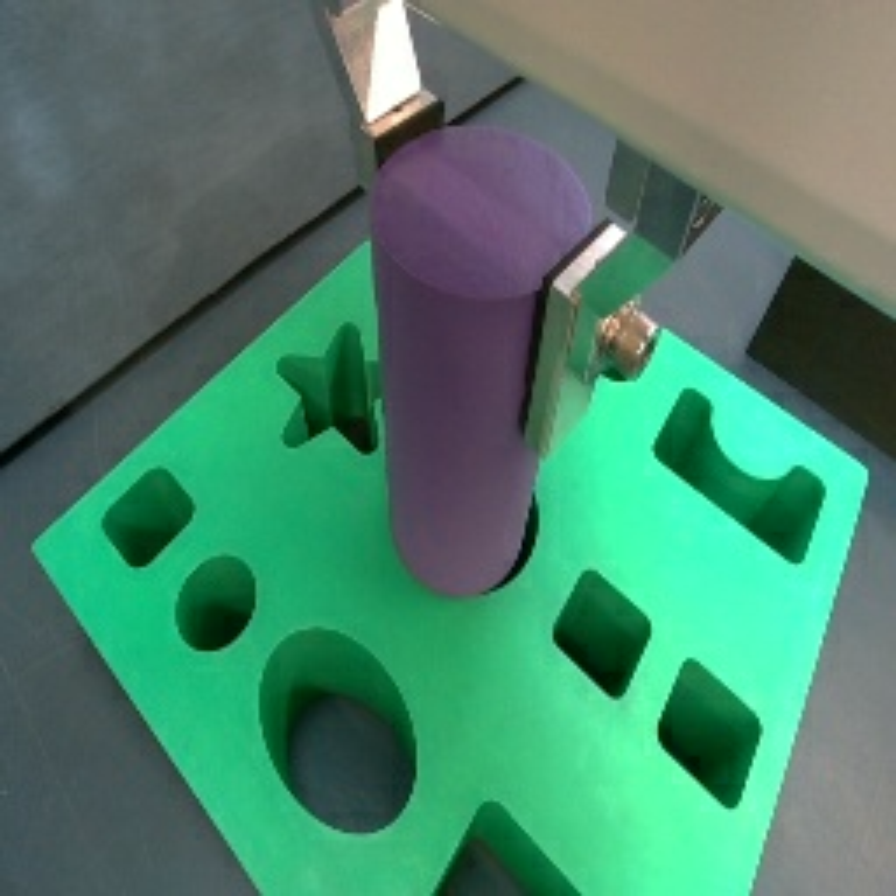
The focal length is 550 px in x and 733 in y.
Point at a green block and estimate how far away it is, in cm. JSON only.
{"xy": [621, 715], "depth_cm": 17.3}
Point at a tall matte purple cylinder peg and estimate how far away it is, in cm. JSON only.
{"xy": [467, 229], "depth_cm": 11.9}
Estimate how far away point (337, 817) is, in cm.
20.0
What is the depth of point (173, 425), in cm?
21.9
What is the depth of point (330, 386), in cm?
25.3
